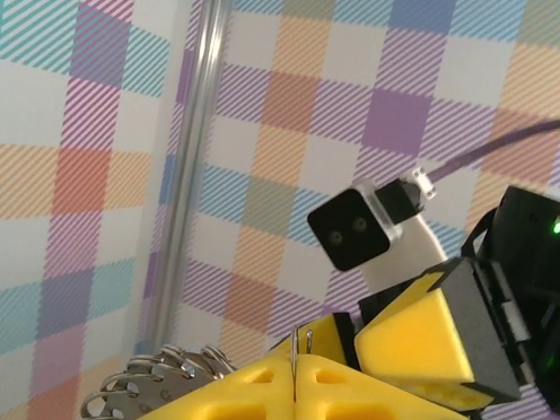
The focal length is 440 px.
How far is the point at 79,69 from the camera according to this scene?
1.810ft

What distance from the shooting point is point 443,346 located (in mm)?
152

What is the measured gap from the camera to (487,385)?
0.152 m

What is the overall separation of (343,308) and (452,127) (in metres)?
0.325

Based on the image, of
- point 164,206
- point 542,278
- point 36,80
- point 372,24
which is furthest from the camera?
point 164,206

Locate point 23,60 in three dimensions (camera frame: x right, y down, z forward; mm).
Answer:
(-278, -162, 484)

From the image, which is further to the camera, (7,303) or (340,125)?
(340,125)

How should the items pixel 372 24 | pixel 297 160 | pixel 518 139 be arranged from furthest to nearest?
pixel 297 160 → pixel 372 24 → pixel 518 139

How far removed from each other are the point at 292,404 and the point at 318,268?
66.2 centimetres

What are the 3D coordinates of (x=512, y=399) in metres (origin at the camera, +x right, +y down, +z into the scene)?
(0.087, 0.071, 0.162)

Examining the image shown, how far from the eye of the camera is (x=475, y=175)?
0.620 metres

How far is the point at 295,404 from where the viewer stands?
70 mm

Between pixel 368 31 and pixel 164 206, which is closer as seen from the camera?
pixel 368 31

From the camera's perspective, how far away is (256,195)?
75.8 cm

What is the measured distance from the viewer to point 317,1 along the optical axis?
687 millimetres

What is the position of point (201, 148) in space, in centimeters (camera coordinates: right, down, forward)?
(-13.7, -10.8, 78.2)

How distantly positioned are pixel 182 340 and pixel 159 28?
1.801 feet

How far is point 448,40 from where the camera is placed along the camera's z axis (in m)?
0.617

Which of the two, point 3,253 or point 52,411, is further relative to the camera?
point 52,411

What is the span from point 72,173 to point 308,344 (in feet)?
1.583

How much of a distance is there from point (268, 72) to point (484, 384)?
652 mm

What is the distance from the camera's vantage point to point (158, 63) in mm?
679

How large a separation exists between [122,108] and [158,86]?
8.3 cm
